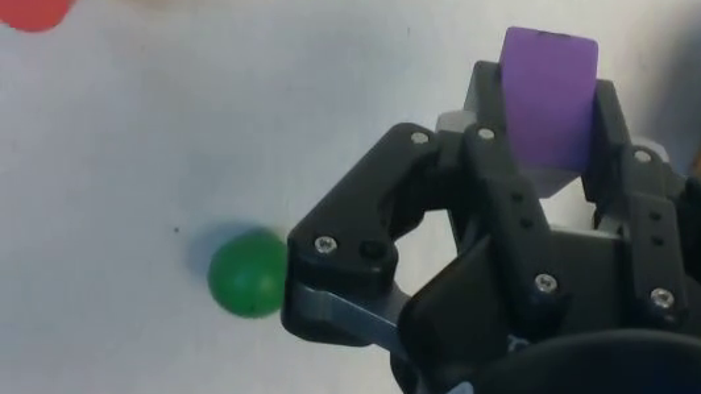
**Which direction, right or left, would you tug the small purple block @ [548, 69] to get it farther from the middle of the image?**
right

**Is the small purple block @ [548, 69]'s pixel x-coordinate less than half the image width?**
no

